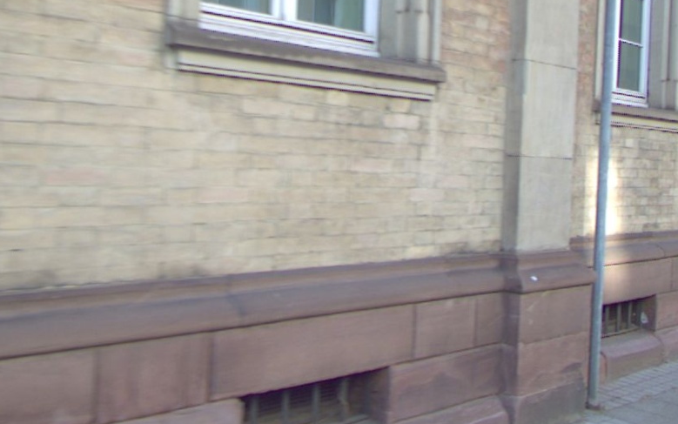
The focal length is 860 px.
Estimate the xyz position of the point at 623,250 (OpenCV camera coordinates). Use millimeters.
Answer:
(1907, 242, 6002)

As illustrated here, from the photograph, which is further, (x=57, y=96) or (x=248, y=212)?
(x=248, y=212)

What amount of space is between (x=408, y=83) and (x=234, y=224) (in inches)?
45.4

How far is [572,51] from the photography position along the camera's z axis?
4.83m

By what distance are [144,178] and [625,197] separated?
420cm

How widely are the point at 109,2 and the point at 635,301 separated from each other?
4.96m

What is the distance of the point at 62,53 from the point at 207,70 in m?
0.59

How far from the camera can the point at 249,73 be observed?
3.26m

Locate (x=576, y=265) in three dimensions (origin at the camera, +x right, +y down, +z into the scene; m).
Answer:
(1.28, 0.27, 4.81)

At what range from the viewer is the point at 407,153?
3.97 m

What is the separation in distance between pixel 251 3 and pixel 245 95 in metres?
0.81

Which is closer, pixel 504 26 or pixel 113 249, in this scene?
pixel 113 249

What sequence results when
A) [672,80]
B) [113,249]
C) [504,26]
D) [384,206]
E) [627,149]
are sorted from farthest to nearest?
1. [672,80]
2. [627,149]
3. [504,26]
4. [384,206]
5. [113,249]

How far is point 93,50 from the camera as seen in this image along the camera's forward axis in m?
2.79

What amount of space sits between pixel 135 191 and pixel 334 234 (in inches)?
39.3

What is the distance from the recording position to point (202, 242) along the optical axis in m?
3.16

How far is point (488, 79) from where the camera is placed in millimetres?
4411

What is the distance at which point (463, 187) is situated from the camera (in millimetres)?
4310

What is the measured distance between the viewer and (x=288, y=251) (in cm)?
347

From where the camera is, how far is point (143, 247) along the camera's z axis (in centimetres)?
299

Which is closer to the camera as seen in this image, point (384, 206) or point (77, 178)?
point (77, 178)

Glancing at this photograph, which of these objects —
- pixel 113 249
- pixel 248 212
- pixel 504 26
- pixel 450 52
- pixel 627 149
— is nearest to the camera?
pixel 113 249

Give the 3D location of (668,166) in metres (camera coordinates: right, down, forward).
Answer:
(2.44, -0.34, 6.63)
